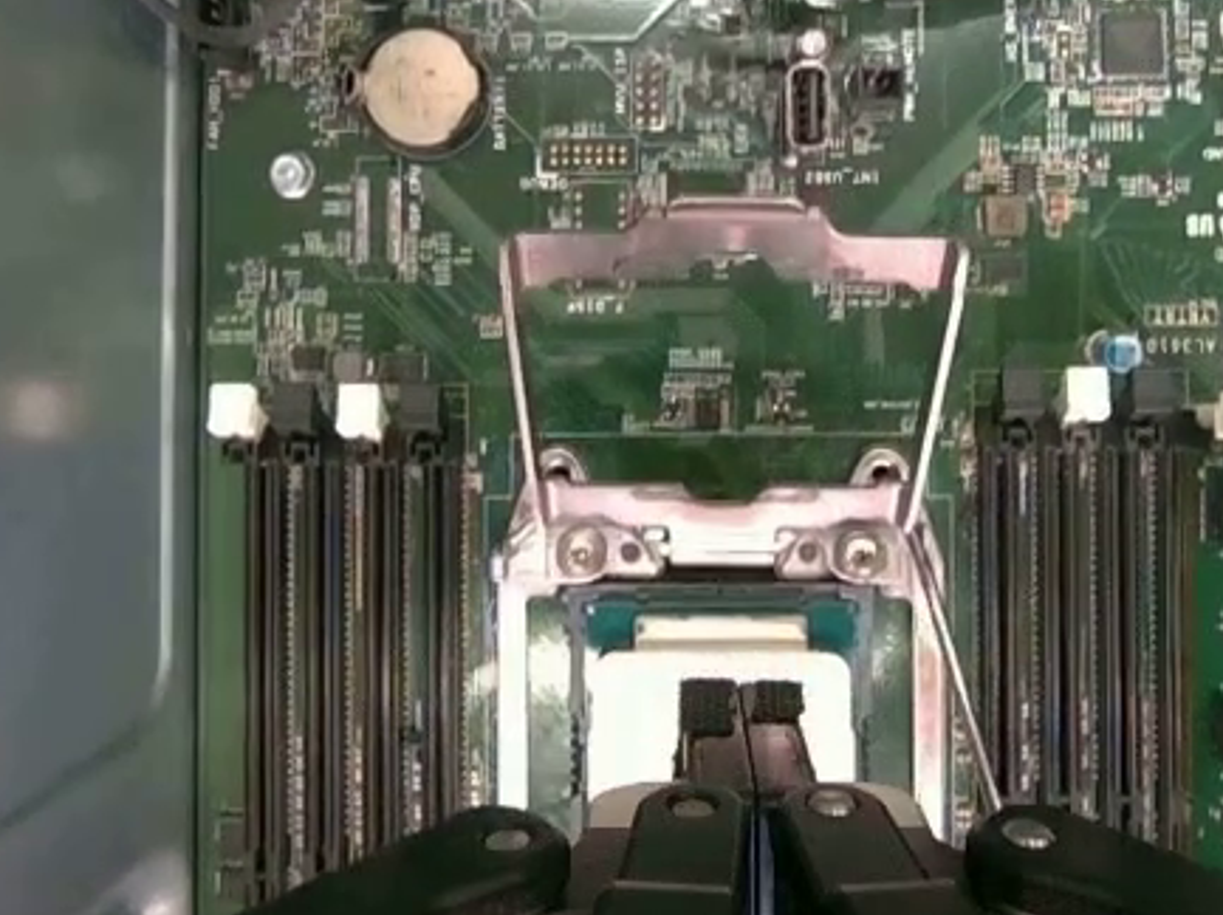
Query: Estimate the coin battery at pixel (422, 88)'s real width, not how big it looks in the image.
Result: 0.9 in
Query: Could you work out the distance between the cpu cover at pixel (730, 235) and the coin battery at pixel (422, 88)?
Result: 2.3 in
